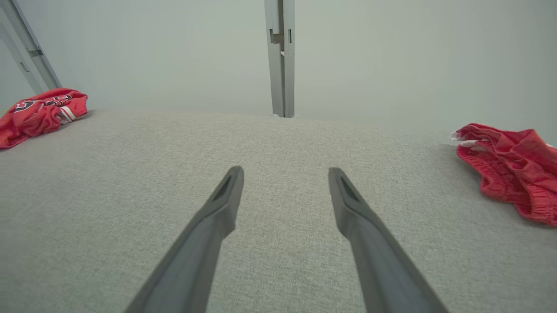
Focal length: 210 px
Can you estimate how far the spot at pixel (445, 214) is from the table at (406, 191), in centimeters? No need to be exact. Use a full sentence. The 3D distance between the table at (406, 191) and the spot at pixel (445, 214) comes to 4 centimeters.
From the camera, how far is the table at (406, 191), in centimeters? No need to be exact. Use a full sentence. From where the picture was taken, the table at (406, 191) is about 24 centimeters away.
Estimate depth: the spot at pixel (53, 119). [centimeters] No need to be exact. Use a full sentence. The spot at pixel (53, 119) lies at roughly 42 centimeters from the camera.
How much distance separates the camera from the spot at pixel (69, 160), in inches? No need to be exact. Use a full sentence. The spot at pixel (69, 160) sits 13 inches from the camera.
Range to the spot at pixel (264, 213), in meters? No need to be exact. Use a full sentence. The spot at pixel (264, 213) appears at a camera distance of 0.22 meters.
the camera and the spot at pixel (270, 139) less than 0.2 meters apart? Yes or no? no
